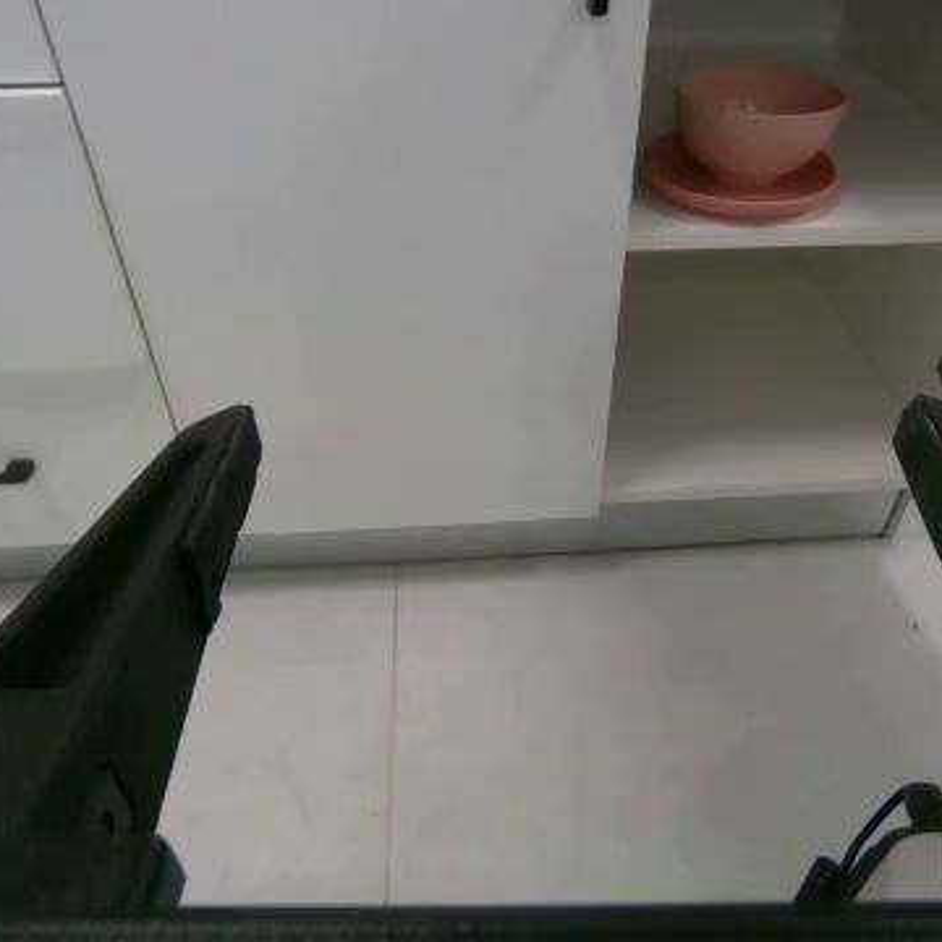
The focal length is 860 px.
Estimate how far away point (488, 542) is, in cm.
94.6
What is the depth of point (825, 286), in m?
1.093
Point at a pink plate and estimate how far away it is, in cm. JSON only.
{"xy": [673, 174], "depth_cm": 73.9}
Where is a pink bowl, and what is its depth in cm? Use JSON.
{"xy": [762, 139], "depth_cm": 69.9}
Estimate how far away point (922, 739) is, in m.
0.819
